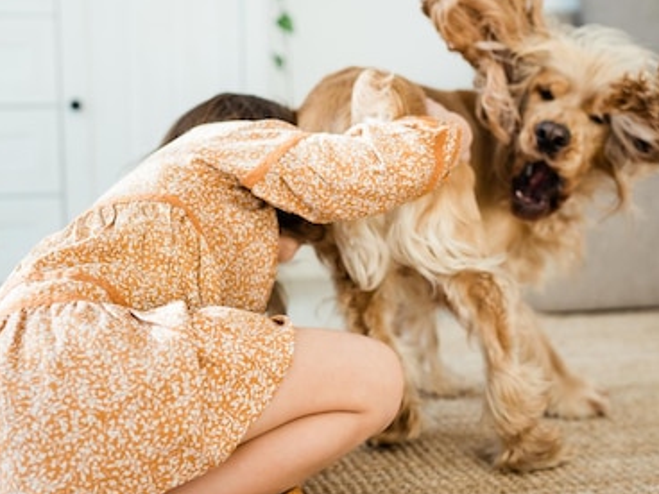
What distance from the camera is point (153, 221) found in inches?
41.3

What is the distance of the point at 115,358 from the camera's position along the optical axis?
2.95ft

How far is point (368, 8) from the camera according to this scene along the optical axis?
3.17m

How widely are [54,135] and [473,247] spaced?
162 centimetres

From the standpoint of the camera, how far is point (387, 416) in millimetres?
1107

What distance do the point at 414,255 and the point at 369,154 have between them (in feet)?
0.90

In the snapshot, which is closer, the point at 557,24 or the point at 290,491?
the point at 290,491

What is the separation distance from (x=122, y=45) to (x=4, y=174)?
472 mm

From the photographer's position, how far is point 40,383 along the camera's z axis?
890 millimetres

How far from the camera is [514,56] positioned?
1.49m

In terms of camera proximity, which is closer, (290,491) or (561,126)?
(290,491)

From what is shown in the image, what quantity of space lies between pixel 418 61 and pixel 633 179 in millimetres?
1710

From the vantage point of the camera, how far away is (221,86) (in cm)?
269

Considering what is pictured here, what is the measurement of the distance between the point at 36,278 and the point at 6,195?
68.1 inches

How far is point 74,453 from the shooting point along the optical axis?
882 mm

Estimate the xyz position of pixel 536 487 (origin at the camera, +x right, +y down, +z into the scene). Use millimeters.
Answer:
(278, 324, 1312)

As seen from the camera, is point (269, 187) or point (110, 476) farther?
point (269, 187)

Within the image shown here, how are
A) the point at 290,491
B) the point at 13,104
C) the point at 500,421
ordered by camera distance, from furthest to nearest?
the point at 13,104
the point at 500,421
the point at 290,491

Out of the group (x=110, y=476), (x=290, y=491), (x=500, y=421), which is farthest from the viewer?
(x=500, y=421)

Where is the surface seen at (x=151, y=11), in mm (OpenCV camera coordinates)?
(-485, -640, 2655)

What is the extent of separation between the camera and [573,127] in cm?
148

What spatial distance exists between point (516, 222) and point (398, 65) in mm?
1738

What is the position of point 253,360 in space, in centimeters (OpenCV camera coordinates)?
(-8, 11, 97)
